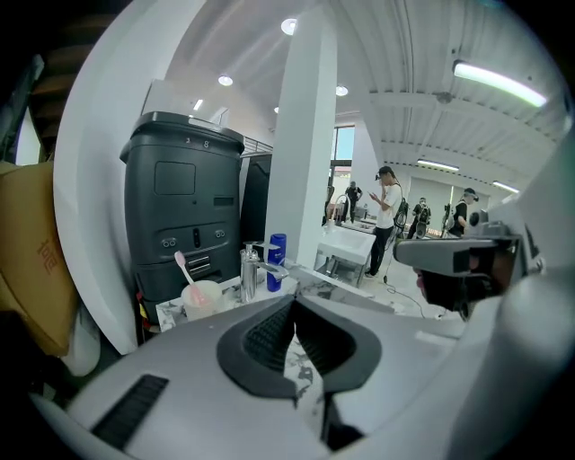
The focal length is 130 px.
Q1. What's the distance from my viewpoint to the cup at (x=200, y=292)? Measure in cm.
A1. 23.4 cm

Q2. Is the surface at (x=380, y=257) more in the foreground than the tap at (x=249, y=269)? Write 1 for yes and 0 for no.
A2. 0

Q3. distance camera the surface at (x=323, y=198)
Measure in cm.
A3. 68.7 cm

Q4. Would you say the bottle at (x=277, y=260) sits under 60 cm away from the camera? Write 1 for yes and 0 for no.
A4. 1

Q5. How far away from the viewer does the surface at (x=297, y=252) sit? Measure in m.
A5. 0.623 m

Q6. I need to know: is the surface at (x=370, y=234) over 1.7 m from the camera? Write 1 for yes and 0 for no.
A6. 0

